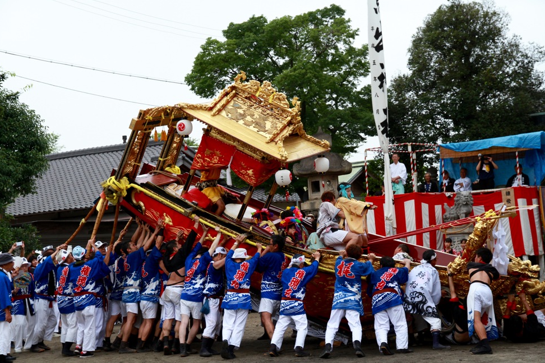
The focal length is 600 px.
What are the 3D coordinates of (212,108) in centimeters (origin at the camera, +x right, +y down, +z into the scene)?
(-93, -113, 936)

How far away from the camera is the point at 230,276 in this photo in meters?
8.29

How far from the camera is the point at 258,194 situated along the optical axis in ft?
79.1

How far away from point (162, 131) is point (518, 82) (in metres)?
12.6

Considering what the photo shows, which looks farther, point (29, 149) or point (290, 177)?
point (29, 149)

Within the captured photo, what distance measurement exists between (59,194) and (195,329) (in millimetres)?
14162

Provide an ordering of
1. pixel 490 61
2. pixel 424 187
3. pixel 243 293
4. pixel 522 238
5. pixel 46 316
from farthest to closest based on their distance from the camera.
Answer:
pixel 490 61
pixel 424 187
pixel 522 238
pixel 46 316
pixel 243 293

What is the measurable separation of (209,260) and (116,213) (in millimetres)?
2612

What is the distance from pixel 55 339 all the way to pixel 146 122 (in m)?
5.36

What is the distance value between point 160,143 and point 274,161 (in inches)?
638

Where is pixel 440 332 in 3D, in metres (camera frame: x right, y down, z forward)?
(2.28, 2.05, 8.17)

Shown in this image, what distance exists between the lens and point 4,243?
12.4 meters

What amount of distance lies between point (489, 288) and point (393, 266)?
1217 mm

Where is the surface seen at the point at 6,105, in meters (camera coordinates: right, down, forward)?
(-5.75, -1.65, 12.97)

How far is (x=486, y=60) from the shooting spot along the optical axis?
18931mm

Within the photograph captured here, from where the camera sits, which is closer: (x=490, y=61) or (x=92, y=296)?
(x=92, y=296)

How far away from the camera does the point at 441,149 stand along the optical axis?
14988 millimetres

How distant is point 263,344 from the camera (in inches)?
381

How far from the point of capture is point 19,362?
29.5ft

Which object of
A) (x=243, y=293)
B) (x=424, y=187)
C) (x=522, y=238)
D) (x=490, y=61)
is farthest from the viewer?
(x=490, y=61)

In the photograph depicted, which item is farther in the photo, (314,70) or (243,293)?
(314,70)

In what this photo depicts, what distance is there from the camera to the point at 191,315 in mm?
8875

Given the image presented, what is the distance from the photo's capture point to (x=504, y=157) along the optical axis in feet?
48.6
